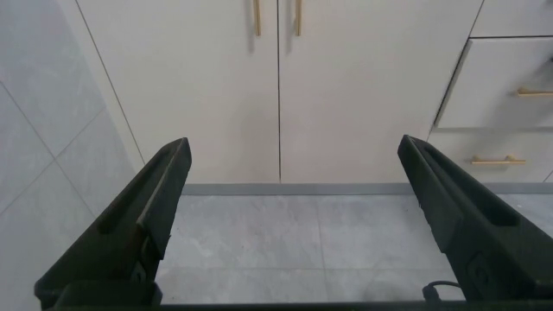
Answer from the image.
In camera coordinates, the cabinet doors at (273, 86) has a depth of 67.8 centimeters.
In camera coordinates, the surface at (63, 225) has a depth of 54.2 centimeters.
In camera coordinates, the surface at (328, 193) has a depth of 100.2 centimeters.
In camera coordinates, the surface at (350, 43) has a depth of 60.9 centimeters.
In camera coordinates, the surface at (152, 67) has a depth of 63.8 centimeters.
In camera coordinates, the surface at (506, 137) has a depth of 79.2 centimeters.
